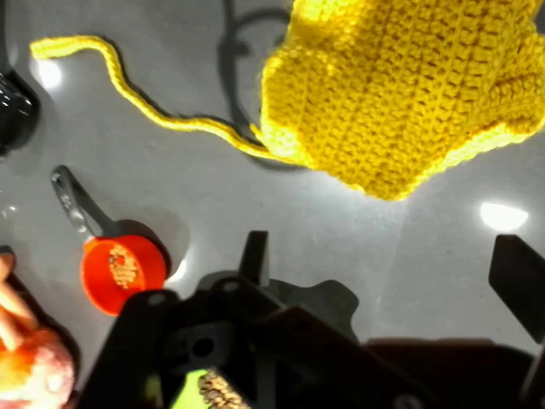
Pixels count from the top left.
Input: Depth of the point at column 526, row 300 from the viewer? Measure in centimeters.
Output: 13.1
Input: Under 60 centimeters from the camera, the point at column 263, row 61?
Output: Yes
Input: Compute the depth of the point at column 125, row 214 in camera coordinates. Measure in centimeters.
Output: 37.4
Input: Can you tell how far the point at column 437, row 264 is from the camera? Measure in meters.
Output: 0.323
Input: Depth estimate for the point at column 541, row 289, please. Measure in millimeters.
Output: 123
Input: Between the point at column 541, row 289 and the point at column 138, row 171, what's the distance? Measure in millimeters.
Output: 308
